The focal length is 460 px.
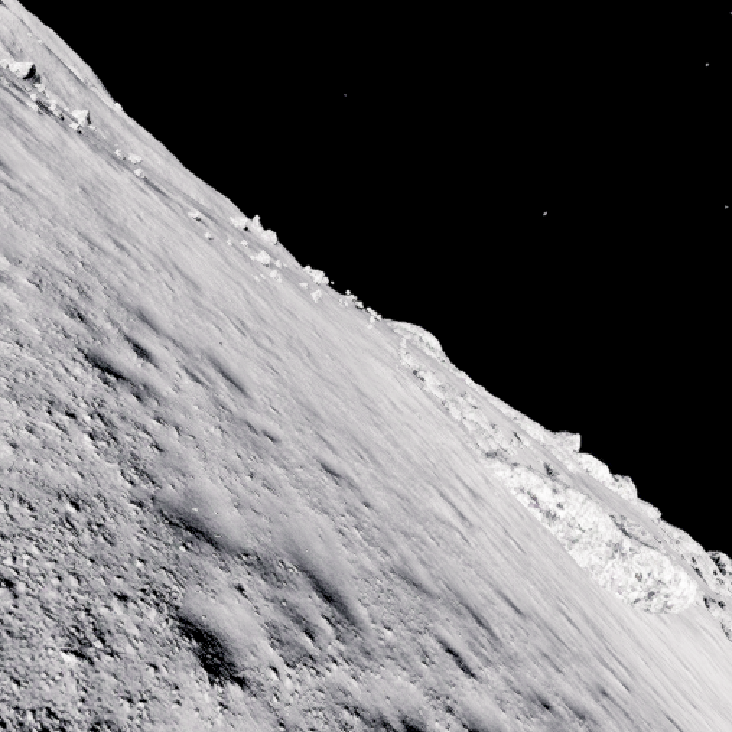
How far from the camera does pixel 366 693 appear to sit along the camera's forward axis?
413cm

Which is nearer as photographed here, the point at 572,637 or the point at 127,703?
the point at 127,703

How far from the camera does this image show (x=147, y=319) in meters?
7.14

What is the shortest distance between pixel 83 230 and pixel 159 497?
20.9 feet

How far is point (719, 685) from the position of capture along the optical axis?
22.1m

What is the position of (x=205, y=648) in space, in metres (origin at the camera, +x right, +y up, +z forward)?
(-1.12, -1.96, 3.15)

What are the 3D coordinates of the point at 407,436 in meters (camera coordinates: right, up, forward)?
(1.28, -2.25, 14.82)

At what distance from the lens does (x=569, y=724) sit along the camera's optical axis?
7.33 metres

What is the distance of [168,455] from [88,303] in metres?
2.76

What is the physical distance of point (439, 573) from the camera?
8126mm

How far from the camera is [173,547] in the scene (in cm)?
369

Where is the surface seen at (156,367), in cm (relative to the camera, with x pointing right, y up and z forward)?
(-282, -2, 605)

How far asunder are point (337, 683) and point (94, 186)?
11914 millimetres

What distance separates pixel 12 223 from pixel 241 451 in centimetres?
454

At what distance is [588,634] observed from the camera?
13.1 meters

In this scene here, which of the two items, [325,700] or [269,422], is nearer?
[325,700]

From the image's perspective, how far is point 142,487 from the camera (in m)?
3.98

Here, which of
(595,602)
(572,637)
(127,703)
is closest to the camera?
(127,703)

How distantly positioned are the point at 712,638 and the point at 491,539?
23.9m

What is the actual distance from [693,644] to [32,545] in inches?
1205

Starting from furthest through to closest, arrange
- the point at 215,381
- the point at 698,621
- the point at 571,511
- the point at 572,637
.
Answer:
1. the point at 698,621
2. the point at 571,511
3. the point at 572,637
4. the point at 215,381

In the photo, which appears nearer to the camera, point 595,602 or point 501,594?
point 501,594

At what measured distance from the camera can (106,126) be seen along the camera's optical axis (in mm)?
67991
